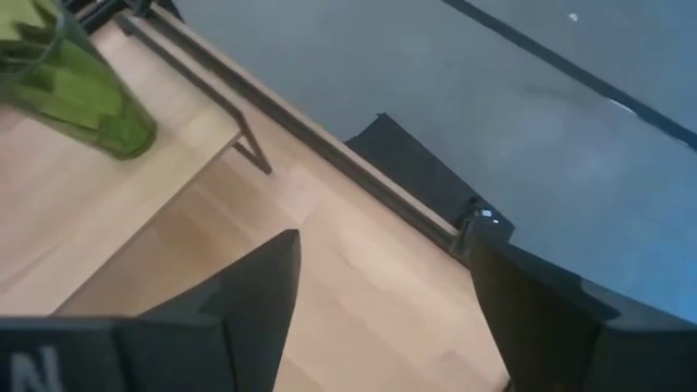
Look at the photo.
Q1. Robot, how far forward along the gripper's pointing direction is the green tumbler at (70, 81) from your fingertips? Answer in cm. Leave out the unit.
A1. 18.3

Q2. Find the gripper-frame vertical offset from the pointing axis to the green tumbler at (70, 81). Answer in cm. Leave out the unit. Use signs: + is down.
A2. -4.5

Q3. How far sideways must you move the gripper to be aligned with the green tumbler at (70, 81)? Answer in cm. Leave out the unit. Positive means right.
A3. -22.1

